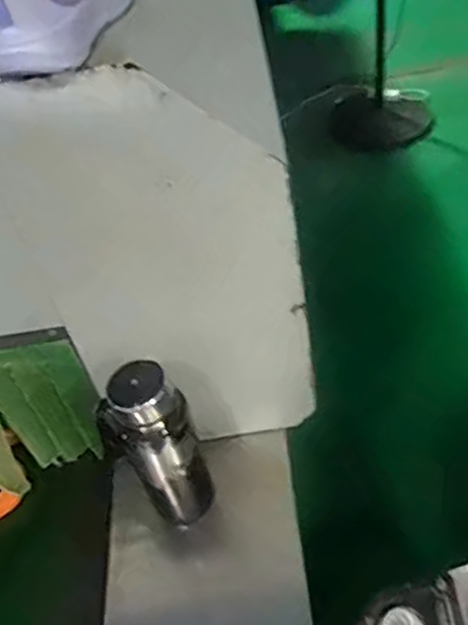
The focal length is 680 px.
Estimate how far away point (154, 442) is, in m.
0.768
